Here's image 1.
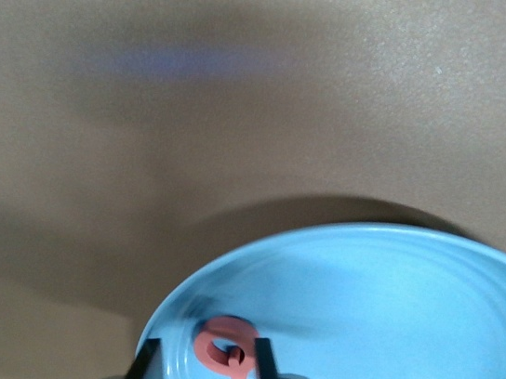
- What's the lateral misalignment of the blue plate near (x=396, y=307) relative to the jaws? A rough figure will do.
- 8 centimetres to the right
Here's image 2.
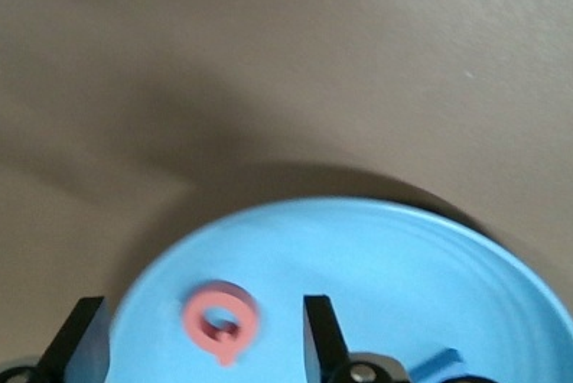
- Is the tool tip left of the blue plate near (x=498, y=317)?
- yes
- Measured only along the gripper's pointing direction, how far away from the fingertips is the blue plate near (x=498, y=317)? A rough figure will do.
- 6 centimetres
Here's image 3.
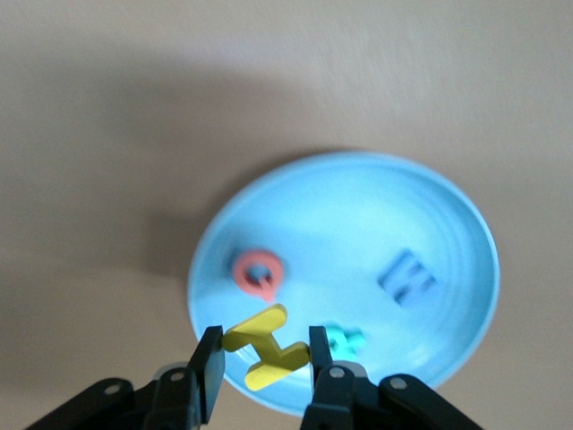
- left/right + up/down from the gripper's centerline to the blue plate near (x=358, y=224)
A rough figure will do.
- 6 centimetres to the right; 5 centimetres up
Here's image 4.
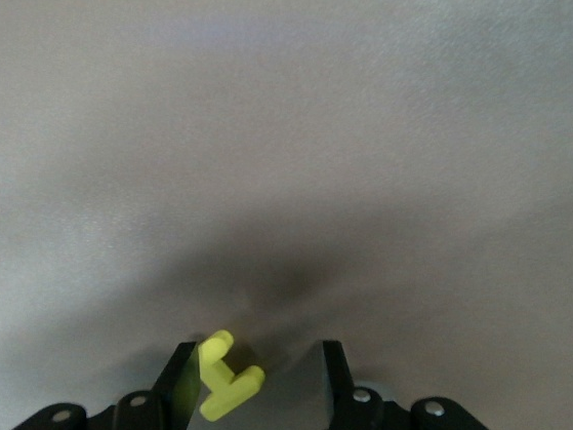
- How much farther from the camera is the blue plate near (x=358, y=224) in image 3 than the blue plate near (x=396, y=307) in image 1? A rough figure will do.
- 7 centimetres
